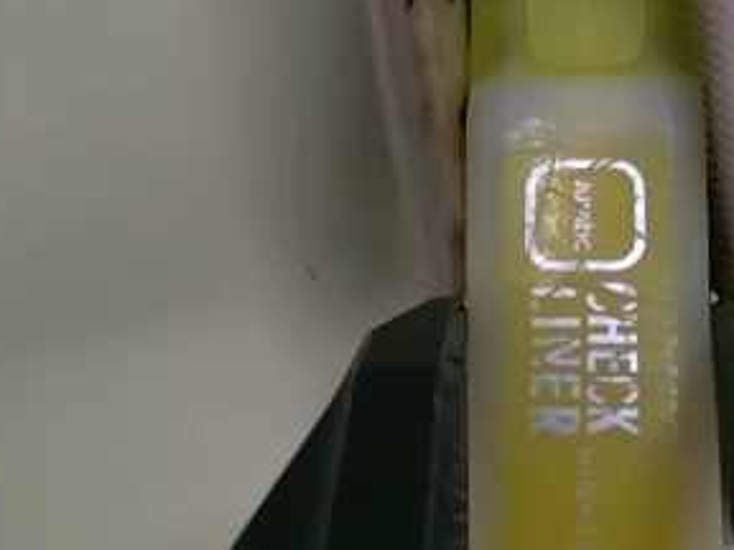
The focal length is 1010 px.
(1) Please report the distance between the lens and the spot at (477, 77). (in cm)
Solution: 10.0
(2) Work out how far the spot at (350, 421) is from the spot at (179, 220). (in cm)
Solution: 6.9
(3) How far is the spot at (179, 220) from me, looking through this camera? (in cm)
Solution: 13.8
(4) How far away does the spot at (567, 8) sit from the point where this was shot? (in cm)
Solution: 9.7
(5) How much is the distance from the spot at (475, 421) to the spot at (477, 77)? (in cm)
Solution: 3.4
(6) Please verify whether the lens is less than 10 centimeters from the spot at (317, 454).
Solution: yes
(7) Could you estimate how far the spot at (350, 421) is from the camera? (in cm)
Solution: 7.5
